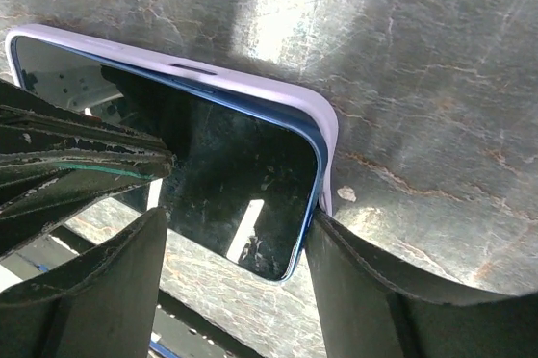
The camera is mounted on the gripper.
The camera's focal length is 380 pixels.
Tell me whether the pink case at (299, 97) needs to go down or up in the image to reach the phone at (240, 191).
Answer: down
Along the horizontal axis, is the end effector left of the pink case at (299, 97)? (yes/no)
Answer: yes
